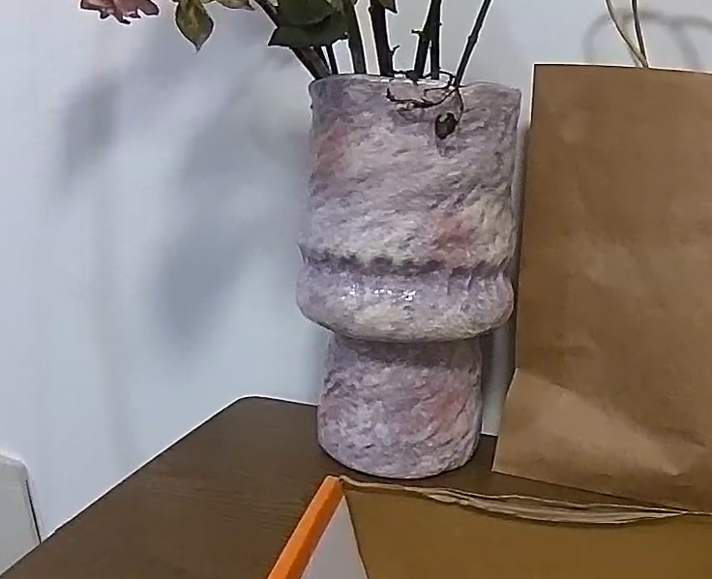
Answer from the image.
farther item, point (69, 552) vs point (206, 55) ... point (206, 55)
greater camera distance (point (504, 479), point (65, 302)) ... point (65, 302)
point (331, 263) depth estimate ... 0.42 m
